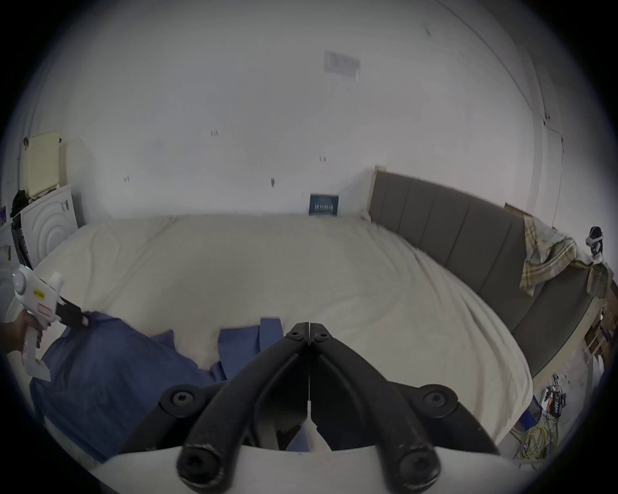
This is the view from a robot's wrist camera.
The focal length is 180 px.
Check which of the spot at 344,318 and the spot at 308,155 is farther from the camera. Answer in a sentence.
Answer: The spot at 308,155 is the farther one.
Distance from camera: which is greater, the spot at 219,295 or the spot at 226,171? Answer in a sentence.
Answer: The spot at 226,171 sits farther back.
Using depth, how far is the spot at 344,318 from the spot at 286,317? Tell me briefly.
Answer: Around 12.2 centimetres.
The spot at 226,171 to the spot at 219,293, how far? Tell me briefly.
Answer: Somewhere around 75.5 centimetres.
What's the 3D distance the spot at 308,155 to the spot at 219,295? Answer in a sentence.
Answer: It's about 85.7 centimetres.
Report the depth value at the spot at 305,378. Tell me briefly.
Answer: Roughly 8.4 centimetres from the viewpoint.
